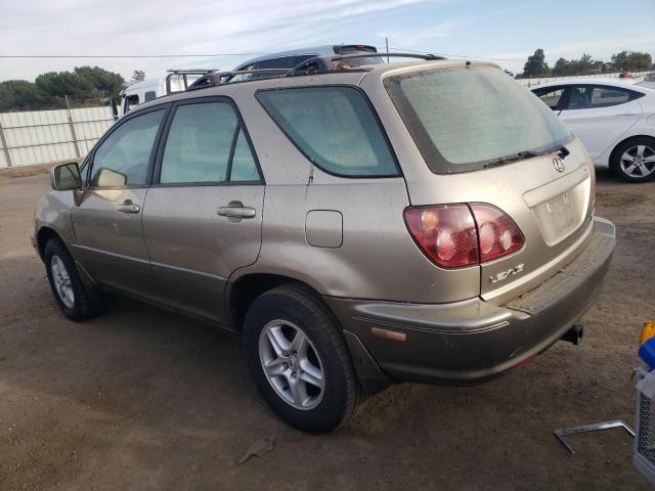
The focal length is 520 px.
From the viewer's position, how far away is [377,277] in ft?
7.23

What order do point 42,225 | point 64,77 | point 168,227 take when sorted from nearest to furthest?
point 168,227 → point 42,225 → point 64,77

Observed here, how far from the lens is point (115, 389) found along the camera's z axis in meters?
3.41

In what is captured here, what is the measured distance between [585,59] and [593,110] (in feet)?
125

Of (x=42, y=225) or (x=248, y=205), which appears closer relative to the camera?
(x=248, y=205)

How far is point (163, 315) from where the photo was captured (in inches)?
182

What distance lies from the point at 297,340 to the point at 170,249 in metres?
1.09

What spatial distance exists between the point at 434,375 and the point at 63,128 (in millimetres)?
25642

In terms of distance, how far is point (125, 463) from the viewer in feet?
8.78

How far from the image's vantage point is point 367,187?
2244 mm

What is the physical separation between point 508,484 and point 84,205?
11.1 feet

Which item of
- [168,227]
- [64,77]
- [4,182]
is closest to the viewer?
[168,227]

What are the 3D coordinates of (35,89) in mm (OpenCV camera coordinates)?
(-26705, -14265, 47938)

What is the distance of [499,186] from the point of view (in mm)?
2219

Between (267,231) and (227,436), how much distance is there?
1145mm

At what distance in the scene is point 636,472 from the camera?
229 cm

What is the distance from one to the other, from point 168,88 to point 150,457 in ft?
20.0

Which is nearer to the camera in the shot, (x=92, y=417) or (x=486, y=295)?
(x=486, y=295)

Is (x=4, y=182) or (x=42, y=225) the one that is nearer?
(x=42, y=225)

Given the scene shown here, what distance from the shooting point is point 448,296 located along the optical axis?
210cm

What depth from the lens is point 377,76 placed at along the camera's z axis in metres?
2.39

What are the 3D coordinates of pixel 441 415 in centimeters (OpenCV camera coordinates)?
(61, 92, 282)

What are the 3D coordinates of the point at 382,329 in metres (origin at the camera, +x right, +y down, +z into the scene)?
(0.23, 0.36, 2.22)
